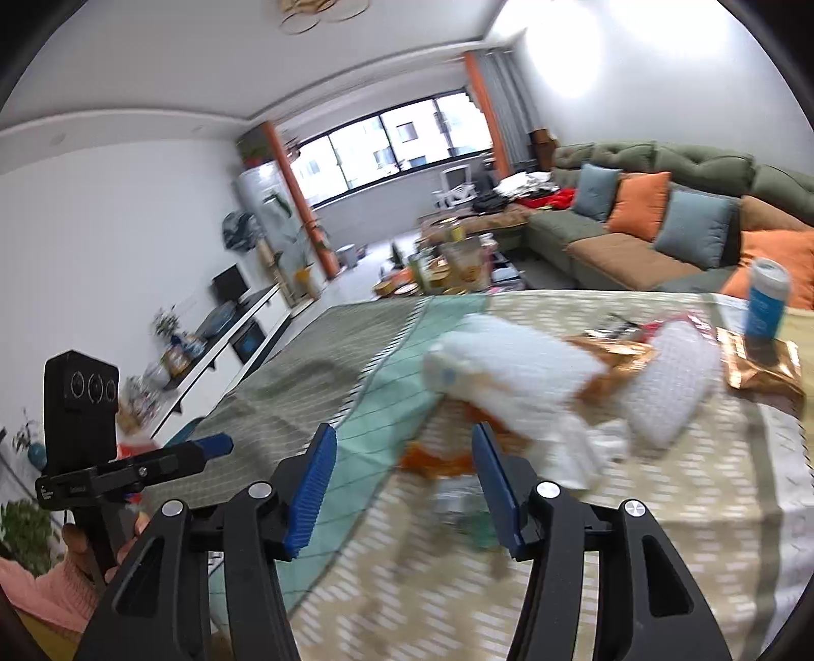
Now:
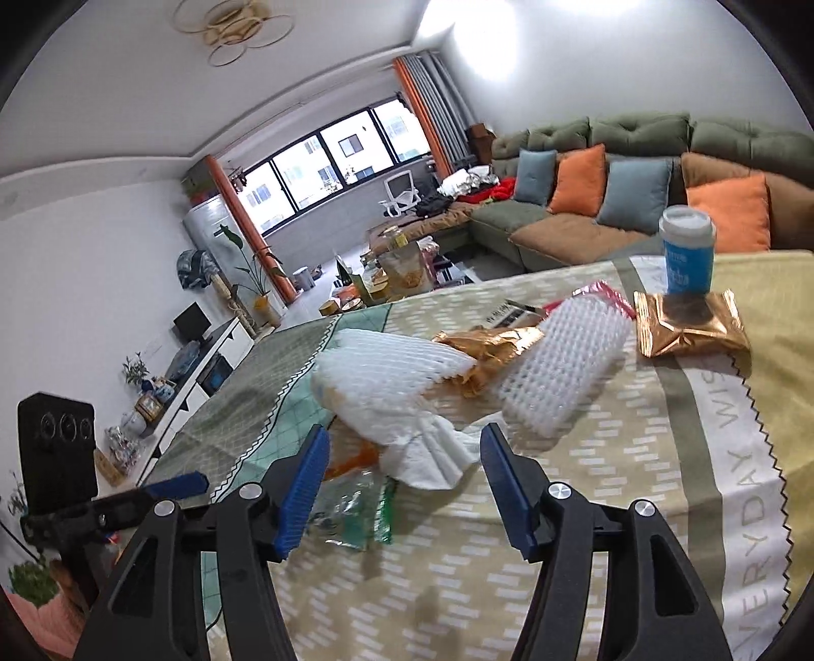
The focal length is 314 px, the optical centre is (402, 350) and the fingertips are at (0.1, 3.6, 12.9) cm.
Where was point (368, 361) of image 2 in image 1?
[522, 354]
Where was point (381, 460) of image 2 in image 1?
[528, 455]
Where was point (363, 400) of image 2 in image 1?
[524, 391]
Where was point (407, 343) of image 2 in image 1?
[552, 341]
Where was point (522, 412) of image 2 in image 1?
[643, 422]
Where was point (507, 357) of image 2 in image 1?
[630, 369]
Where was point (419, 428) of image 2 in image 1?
[561, 427]
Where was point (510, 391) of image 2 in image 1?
[631, 401]
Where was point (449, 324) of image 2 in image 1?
[554, 326]
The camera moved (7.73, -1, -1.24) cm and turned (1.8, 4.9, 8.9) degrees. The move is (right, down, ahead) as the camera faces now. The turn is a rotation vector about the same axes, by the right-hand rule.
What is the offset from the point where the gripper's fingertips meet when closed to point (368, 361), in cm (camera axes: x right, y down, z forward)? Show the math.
In image 1: (522, 354)
Lens distortion: small
With the camera's turn undone = (522, 354) rotated by (-1.8, -4.9, -8.9) degrees = (492, 348)
Shift in x = 492 - 368 = 124 px
Pixels from centre = 492 - 402 = 90 px
Depth = (focal length × move right - pixels from centre × move ahead) / shift = (314 × 7.73 - 90 × (-1.24)) / 124 = (2427.22 - (-111.6)) / 124 = 2538.82 / 124 = 20.5 cm
Right of the camera = (x - centre x) × depth / focal length = (368 - 402) × 20.5 / 314 = -2.2 cm
Down from the camera = (y - centre y) × depth / focal length = (361 - 350) × 20.5 / 314 = 0.7 cm
From the fingertips = (right, down, depth) - fingertips = (-2.2, 0.7, 20.5) - (0.1, 3.6, 12.9) = (-2.3, -2.9, 7.6) cm
Is that point where the fingertips would close? no
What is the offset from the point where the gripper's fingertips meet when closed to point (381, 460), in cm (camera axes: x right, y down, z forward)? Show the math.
In image 1: (528, 455)
Lens distortion: too large to triangulate
Depth by eye ≈ 17.5 cm
Right of the camera ≈ -1.2 cm
Down from the camera ≈ 6.4 cm
From the fingertips = (right, down, depth) - fingertips = (-1.2, 6.4, 17.5) - (0.1, 3.6, 12.9) = (-1.3, 2.8, 4.6) cm
Is that point where the fingertips would close? no
